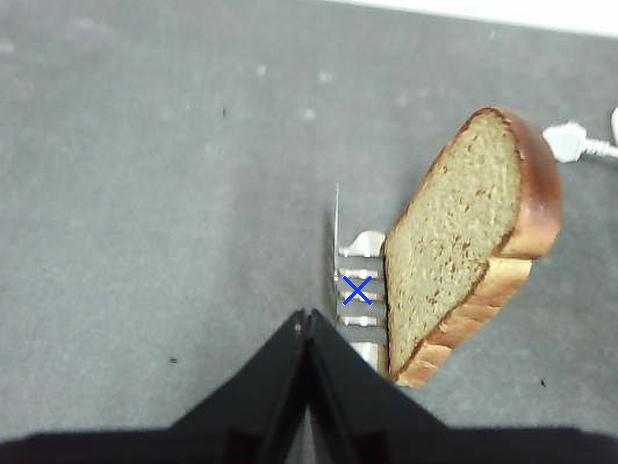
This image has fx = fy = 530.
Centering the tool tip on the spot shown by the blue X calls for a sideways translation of 3.4 cm right.
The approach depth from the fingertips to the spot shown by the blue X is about 19.5 cm.
